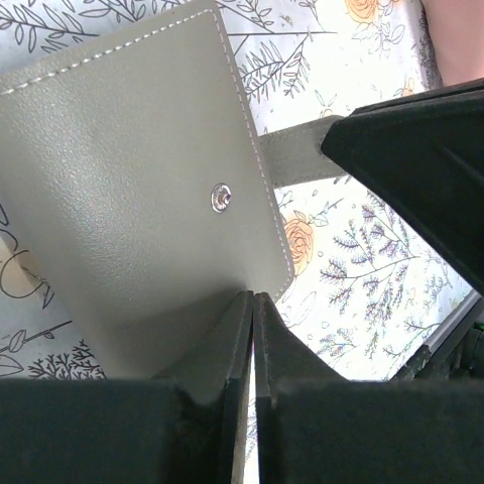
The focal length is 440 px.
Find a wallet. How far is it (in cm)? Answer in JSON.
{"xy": [131, 168], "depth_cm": 10.6}
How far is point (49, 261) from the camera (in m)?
0.10
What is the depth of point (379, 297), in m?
0.26
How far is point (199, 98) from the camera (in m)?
0.12
